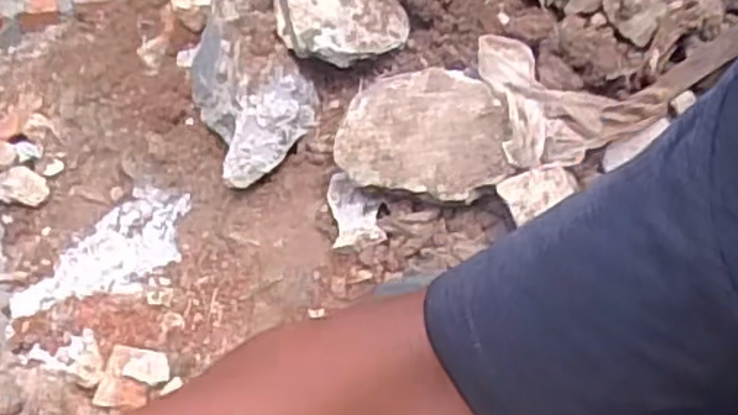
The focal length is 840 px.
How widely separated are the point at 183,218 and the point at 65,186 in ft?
0.74

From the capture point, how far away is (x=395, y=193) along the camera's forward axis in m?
0.94

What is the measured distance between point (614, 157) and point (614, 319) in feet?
2.12

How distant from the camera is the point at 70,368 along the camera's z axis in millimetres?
996

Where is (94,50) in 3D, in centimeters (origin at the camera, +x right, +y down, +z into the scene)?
(-41.7, -23.9, 126.7)

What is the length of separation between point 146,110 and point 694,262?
97.8 cm

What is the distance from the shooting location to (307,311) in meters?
0.98

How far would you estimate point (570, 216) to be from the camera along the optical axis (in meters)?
0.32

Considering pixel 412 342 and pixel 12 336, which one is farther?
pixel 12 336

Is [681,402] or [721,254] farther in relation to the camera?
[681,402]

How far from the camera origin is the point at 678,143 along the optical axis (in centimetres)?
29.5

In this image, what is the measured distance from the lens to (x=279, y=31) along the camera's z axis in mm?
1021

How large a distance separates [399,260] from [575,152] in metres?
0.23

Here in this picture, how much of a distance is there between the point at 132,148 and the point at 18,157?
0.18 m

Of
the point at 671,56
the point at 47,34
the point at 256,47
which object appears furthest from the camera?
the point at 47,34

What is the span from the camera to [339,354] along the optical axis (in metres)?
0.34

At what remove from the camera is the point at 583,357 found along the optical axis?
0.964 ft

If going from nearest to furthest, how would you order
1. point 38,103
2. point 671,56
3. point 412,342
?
point 412,342 < point 671,56 < point 38,103

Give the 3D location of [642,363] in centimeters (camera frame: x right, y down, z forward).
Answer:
(9.3, 5.3, 28.8)

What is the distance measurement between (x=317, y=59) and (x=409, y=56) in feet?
0.37

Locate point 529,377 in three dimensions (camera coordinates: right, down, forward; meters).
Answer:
(0.059, 0.062, 0.310)

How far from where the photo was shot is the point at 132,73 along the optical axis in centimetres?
122.2

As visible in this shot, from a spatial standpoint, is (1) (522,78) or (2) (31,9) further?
(2) (31,9)
